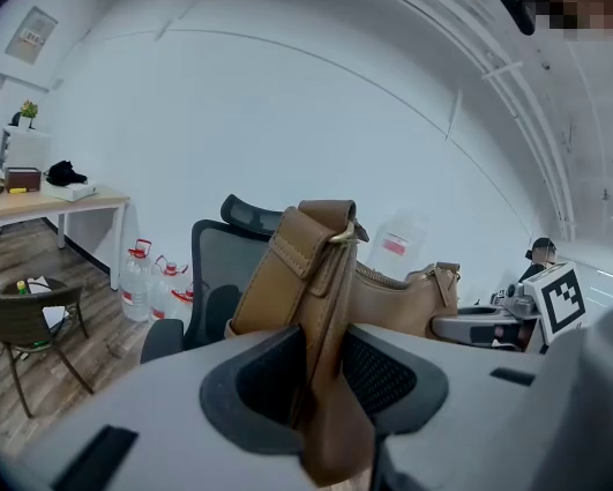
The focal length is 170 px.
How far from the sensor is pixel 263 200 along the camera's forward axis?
103.1 centimetres

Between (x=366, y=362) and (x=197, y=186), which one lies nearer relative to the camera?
(x=366, y=362)

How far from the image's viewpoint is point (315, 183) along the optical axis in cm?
103.8

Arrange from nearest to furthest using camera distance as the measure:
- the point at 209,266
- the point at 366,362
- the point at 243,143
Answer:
the point at 366,362
the point at 209,266
the point at 243,143

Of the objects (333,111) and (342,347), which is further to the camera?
(333,111)

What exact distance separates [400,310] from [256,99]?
4.154ft

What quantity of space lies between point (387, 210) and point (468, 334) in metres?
1.12

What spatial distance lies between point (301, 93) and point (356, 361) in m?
1.30

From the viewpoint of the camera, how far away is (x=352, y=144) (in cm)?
99.9

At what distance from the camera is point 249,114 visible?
89.2cm

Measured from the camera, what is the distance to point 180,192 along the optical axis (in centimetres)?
95.2

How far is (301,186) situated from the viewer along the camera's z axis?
1.03m

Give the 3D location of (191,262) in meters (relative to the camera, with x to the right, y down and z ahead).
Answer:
(-0.758, 0.116, 1.037)

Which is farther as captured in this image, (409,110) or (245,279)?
(409,110)

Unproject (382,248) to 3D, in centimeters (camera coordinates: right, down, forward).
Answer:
(49.2, 2.4, 106.6)

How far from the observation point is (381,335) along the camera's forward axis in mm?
79

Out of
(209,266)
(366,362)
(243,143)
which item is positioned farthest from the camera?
(243,143)

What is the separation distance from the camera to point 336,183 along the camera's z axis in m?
1.05

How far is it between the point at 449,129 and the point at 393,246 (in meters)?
1.16

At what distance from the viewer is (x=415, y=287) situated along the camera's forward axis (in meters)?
0.17

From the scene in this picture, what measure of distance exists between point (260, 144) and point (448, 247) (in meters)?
1.69

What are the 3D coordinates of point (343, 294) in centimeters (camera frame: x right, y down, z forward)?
(1.9, 2.5, 8.7)

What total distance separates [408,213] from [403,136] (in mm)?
576
